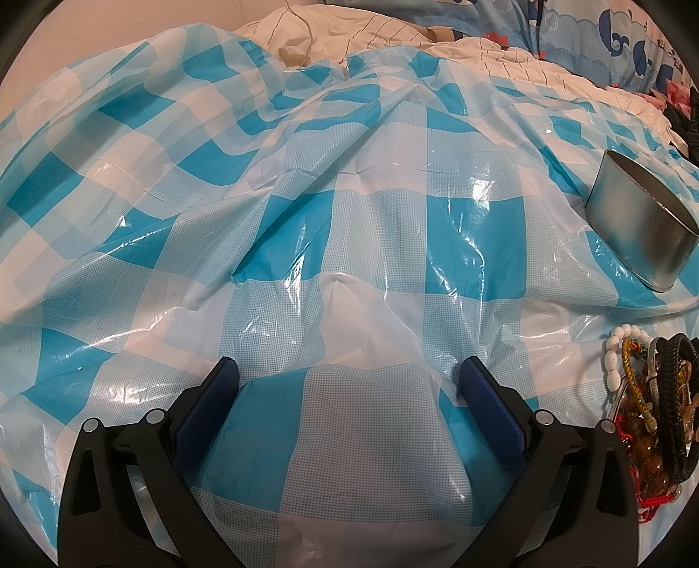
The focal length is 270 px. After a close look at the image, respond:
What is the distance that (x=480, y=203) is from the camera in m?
0.13

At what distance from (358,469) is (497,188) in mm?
143

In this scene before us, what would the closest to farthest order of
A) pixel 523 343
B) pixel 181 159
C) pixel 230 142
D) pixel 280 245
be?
pixel 523 343, pixel 280 245, pixel 181 159, pixel 230 142

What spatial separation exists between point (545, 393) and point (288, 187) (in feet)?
0.51

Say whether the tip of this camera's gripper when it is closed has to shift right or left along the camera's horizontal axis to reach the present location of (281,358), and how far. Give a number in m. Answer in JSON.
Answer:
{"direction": "left", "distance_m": 0.028}

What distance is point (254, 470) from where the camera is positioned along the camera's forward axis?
0.217 ft

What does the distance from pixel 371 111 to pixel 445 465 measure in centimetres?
18.8

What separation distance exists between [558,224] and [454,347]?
0.09 m

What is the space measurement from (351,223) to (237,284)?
0.222 ft

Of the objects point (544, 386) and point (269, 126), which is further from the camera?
point (269, 126)

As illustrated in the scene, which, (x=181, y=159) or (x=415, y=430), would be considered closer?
(x=415, y=430)

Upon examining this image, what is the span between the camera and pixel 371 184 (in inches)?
5.74

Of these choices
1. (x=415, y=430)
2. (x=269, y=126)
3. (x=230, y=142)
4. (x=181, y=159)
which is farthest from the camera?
(x=269, y=126)

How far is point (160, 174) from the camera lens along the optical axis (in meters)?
0.14

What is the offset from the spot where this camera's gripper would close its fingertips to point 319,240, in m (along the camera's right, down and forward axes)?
(-0.013, -0.057, 0.003)

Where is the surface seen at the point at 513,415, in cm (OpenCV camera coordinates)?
(5.2, 4.1, 6.5)

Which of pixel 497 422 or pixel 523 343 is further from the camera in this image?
pixel 523 343

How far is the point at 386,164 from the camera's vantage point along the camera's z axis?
5.77 inches

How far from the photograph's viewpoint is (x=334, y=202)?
0.14 metres

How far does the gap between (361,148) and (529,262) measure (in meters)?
0.12

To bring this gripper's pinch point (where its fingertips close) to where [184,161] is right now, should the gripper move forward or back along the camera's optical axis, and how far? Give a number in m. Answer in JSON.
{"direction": "forward", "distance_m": 0.032}

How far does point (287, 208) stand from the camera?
143 mm

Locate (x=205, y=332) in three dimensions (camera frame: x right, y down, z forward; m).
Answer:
(-0.070, 0.023, 0.120)

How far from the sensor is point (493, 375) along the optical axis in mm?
97

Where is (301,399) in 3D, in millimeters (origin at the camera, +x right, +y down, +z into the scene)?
(-15, 37, 81)

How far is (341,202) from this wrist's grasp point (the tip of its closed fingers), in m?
0.08

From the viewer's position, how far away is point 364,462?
0.213 feet
